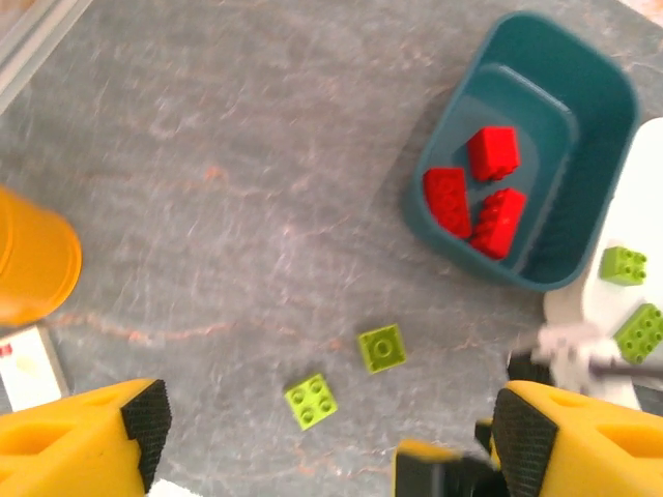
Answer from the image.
Query: A vertical line starts at the photo's centre and slides sideways. To reach a side edge without ever crossing the yellow cup @ column 31, row 269, which way should it slide, left or right?
Result: right
Query: Pushing the small white card @ column 31, row 376 rightward: does that bring it nearer the image centre?
Result: yes
Query: To drag a selection box from the center of the yellow cup @ column 31, row 269 to the center of the small white card @ column 31, row 376 in top-origin pixel coordinates, would the y displacement be negative or positive?
Result: positive
Query: In the camera image, if the gripper moves a little to the left, is it moving away from or toward the small white card @ column 31, row 376?
Result: toward
Query: Could the gripper sweep through the whole left half of the photo and hit the yellow cup @ column 31, row 269?
Result: yes
